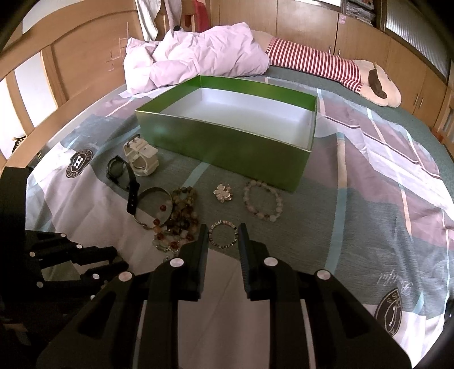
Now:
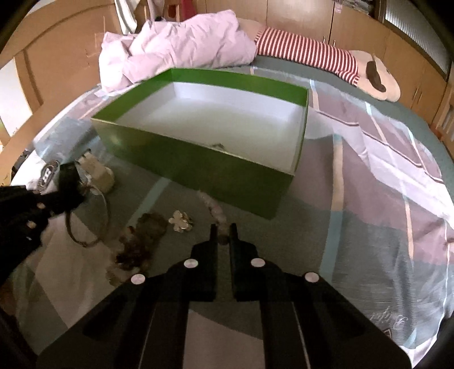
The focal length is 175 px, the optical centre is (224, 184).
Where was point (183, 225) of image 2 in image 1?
[226, 194]
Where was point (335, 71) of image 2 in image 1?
[340, 80]
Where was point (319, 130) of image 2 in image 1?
[326, 130]
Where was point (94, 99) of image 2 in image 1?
[119, 100]
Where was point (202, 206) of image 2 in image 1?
[238, 182]
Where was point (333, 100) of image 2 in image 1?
[338, 106]
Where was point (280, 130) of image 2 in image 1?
[294, 130]
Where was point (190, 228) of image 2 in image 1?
[231, 198]
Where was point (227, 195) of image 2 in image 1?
[259, 172]
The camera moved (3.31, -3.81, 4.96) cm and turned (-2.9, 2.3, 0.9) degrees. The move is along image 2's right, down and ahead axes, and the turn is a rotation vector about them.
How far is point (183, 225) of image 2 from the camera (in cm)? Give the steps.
Match in image 1: (226, 194)
Lens distortion: small
Without the rotation = (226, 194) rotated by (2.9, -2.3, -0.9) degrees = (219, 185)
Shift in y = 185 - 225 = -40 px
Pixels from centre = 185 - 184 = 1 px
Depth = (focal length * move down - pixels from centre * move ahead) / shift = (175 * (-3.81) - 1 * 4.96) / (-40) = (-666.75 - 4.96) / (-40) = -671.71 / (-40) = 16.8 cm
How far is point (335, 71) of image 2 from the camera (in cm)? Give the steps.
Match in image 1: (340, 80)
Lens distortion: too large to triangulate
Depth ~ 56.9 cm
